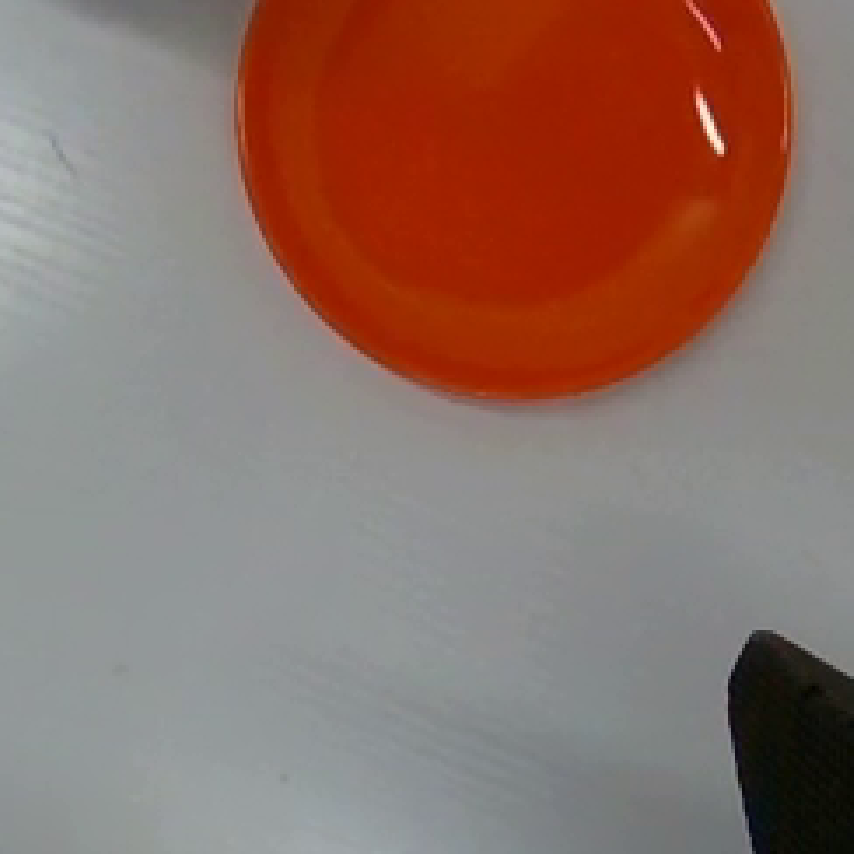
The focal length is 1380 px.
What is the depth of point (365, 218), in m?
0.373
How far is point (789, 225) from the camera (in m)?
0.390
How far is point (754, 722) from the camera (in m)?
0.139
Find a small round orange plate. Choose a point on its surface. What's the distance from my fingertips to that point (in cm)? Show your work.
Where the fingertips would meet: at (327, 657), depth ≈ 14.9 cm
Small round orange plate: at (516, 113), depth ≈ 37.5 cm
Forward = object depth − fingertip depth = 37.5 − 14.9 = 22.6 cm
Right of the fingertips ≈ 4.3 cm
Down from the fingertips ≈ -11.9 cm
Total distance = √(forward² + right² + down²) = √(22.6² + 4.3² + (-11.9)²) = 25.9 cm
